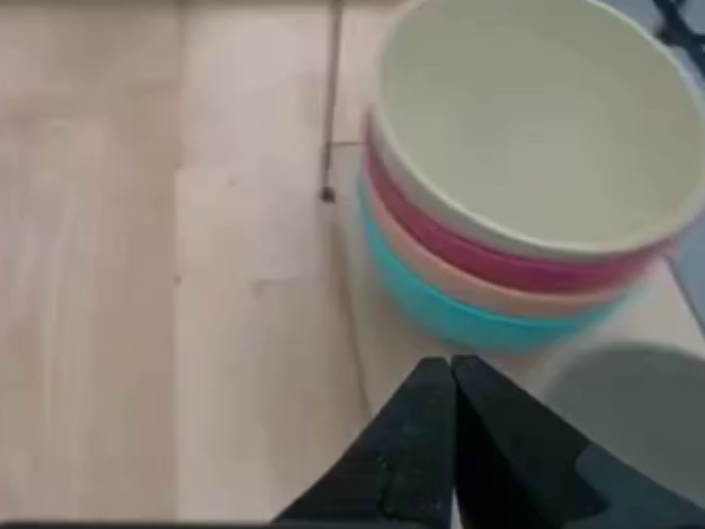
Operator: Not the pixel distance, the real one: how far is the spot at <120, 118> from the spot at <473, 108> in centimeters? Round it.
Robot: 28 centimetres
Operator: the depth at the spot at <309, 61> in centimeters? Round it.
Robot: 55 centimetres
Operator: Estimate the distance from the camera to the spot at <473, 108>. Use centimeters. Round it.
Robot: 34 centimetres
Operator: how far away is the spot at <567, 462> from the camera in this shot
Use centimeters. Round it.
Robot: 7 centimetres
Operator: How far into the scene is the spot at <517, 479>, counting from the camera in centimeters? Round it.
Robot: 7 centimetres
